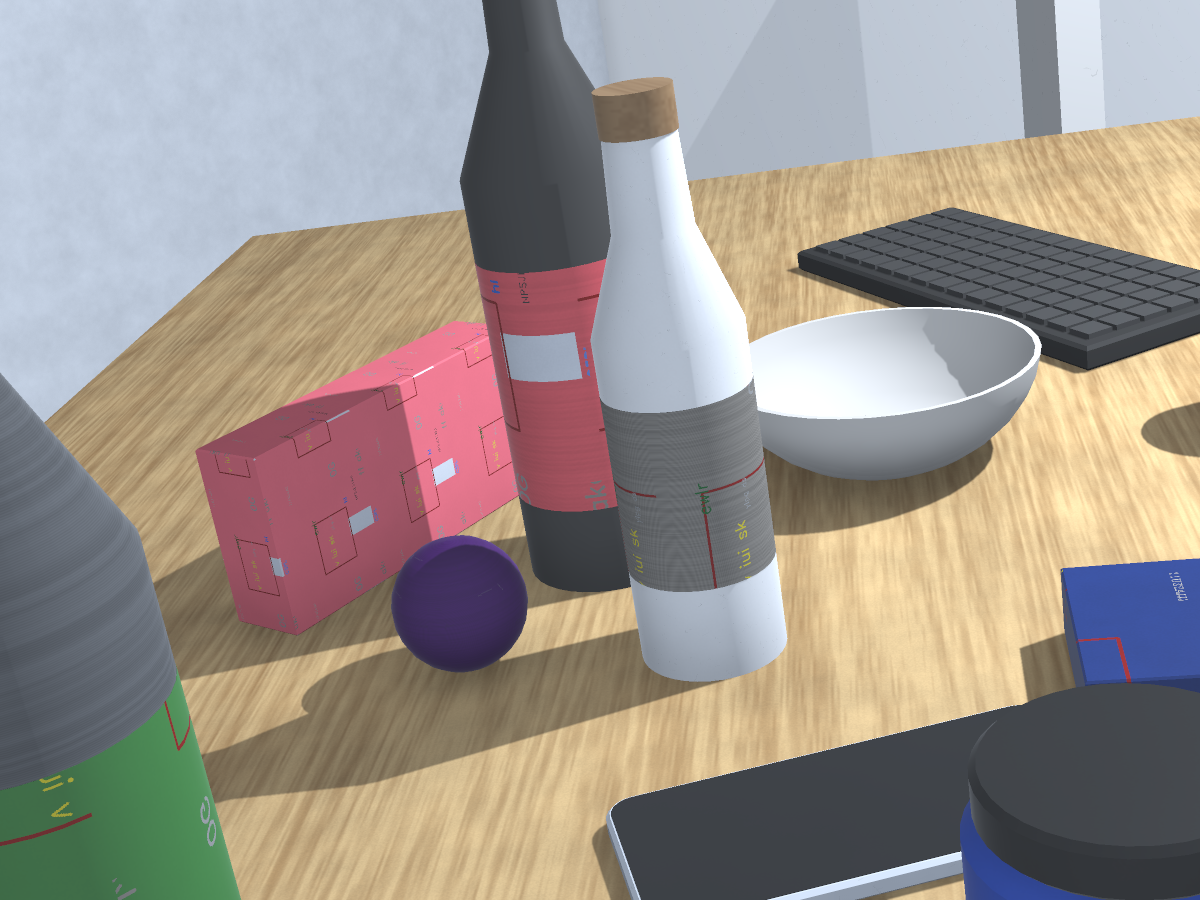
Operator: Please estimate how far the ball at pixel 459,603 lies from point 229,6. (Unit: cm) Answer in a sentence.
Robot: As the crow flies, the ball at pixel 459,603 to point 229,6 is 265.8cm.
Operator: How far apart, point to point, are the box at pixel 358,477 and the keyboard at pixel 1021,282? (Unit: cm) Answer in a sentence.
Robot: The actual distance between the box at pixel 358,477 and the keyboard at pixel 1021,282 is close to 44.9cm.
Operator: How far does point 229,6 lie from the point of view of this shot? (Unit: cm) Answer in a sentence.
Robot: The estimated depth of point 229,6 from the camera is 313.1cm.
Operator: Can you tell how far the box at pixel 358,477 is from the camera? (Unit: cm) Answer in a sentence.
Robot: The distance from the camera to the box at pixel 358,477 is 80.1cm.
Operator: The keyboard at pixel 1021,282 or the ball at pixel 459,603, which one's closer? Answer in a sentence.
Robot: Comparing how far the ball at pixel 459,603 and the keyboard at pixel 1021,282 are from the camera, the nearer is the ball.
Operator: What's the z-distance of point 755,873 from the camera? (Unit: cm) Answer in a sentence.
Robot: The estimated depth of point 755,873 from the camera is 55.1cm.
